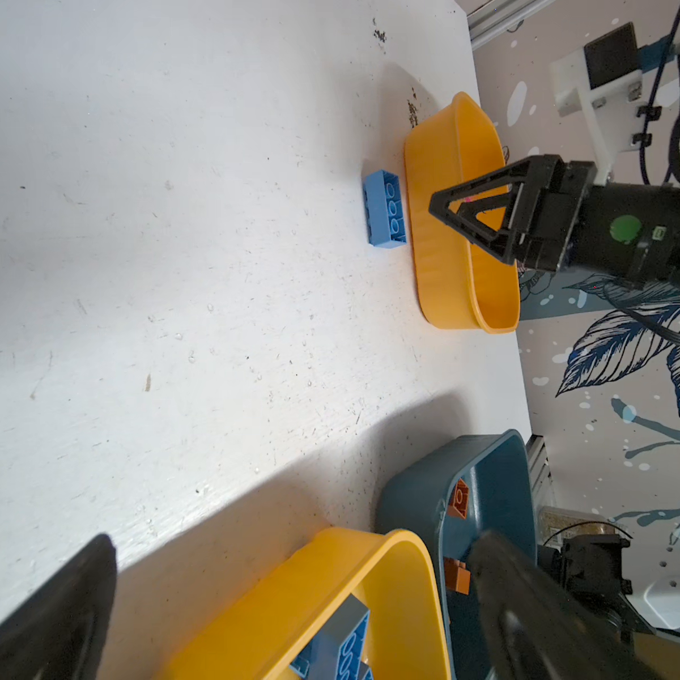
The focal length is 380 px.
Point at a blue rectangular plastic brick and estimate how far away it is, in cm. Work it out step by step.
Location: (382, 182)
Edge pixels: (379, 170), (388, 247)
Apparent size = sqrt((388 - 379)**2 + (247 - 170)**2) = 78 px
Physical size ~ 6.7 cm
Depth = focal length * physical size / apparent size = 380 * 6.7 / 78 = 32.6 cm
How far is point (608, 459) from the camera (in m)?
0.68
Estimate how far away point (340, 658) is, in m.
0.23
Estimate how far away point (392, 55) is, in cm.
44.2
